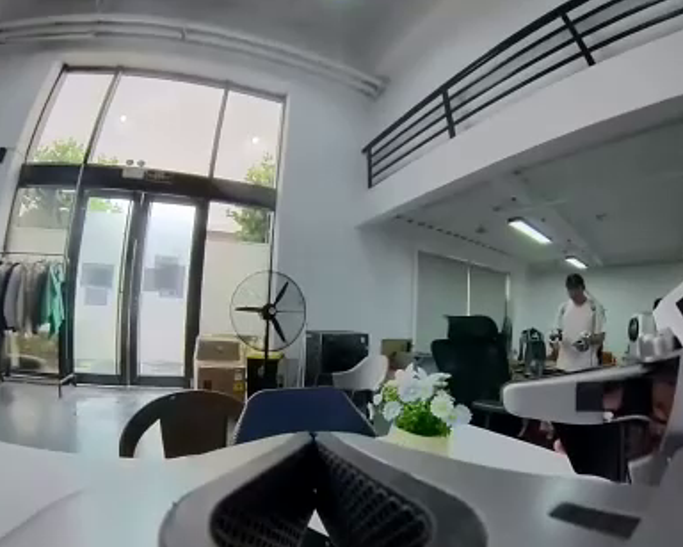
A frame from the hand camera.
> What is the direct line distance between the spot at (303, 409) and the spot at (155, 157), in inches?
147.2 inches
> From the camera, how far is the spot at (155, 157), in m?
2.913 meters
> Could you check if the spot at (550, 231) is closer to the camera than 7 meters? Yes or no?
yes
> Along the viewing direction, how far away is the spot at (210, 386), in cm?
222.4 centimeters
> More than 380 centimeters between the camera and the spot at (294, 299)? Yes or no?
no
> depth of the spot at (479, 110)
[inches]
96.5 inches
